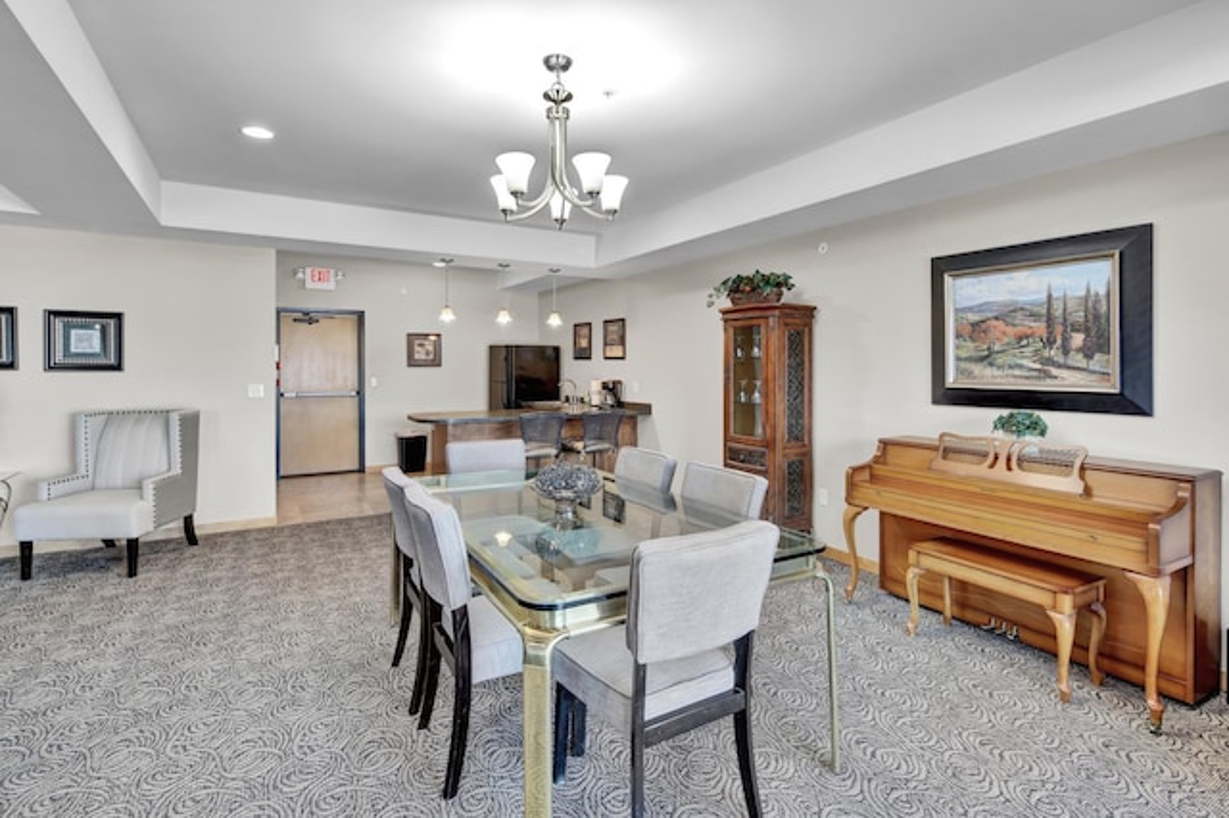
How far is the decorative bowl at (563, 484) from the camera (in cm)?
272.9
